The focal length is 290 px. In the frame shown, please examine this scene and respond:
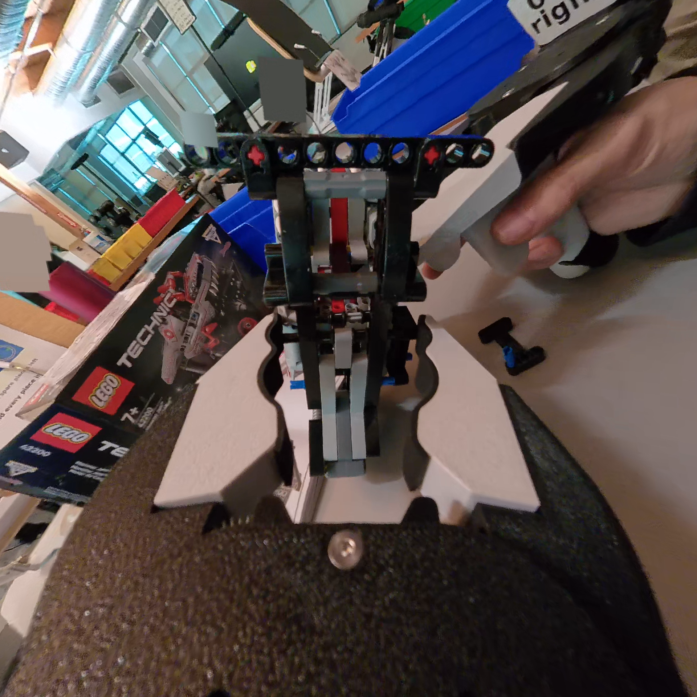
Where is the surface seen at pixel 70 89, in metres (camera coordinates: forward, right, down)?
(4.874, -4.625, -4.317)

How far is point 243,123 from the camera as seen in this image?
3161 mm

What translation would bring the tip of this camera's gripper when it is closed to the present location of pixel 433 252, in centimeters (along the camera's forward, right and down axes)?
(-2.9, 3.6, -2.6)

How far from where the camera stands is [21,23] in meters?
2.939

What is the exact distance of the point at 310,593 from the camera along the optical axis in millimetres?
45

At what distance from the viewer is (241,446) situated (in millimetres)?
72

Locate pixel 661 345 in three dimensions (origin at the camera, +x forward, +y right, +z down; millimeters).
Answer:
(154, 165, -2)

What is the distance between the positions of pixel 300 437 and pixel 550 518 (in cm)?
20.2

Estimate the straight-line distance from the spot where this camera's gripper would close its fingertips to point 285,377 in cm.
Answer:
16.3

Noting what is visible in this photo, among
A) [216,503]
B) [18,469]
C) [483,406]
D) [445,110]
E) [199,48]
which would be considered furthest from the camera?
[199,48]

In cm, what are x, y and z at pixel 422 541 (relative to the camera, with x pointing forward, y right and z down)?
(5.1, 1.3, 3.4)

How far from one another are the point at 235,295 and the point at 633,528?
38.6 cm

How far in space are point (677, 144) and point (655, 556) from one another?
17.0cm

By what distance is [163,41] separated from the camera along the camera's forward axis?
4.909m

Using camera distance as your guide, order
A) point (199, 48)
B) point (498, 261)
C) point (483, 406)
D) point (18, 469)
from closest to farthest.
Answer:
point (483, 406) < point (498, 261) < point (18, 469) < point (199, 48)

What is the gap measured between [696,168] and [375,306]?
0.168 metres

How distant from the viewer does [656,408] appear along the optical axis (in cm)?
14.0

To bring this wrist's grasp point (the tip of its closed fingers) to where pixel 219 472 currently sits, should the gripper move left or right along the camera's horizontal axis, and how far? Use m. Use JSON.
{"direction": "left", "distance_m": 0.029}

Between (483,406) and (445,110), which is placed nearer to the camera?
(483,406)

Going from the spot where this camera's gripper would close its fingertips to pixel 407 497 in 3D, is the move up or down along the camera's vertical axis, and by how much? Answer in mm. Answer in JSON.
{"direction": "down", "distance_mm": 105}

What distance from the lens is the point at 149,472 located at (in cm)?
6.6

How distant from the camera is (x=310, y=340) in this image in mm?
121

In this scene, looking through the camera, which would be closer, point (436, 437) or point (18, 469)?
point (436, 437)

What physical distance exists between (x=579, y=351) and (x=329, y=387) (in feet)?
0.495

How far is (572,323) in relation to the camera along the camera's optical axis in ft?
0.609

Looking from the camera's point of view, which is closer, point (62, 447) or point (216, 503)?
point (216, 503)

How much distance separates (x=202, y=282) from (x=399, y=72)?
424mm
